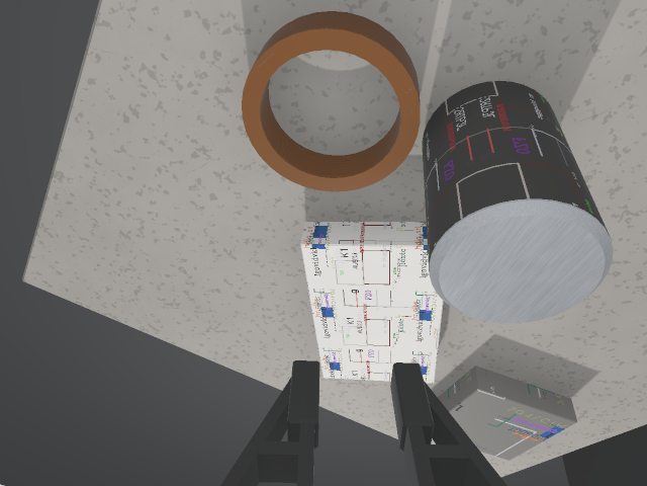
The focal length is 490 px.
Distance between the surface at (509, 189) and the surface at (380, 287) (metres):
0.168 metres
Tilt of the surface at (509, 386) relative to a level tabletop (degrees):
90 deg
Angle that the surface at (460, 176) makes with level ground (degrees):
90 deg
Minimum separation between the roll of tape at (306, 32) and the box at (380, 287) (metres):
0.044 metres
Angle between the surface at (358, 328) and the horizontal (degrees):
0 deg
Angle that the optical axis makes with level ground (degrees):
46 deg
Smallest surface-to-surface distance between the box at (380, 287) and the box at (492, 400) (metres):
0.036 metres
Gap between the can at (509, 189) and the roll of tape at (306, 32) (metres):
0.007 metres
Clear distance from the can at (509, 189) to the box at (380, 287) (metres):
0.030 metres
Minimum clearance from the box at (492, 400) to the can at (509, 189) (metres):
0.198 metres
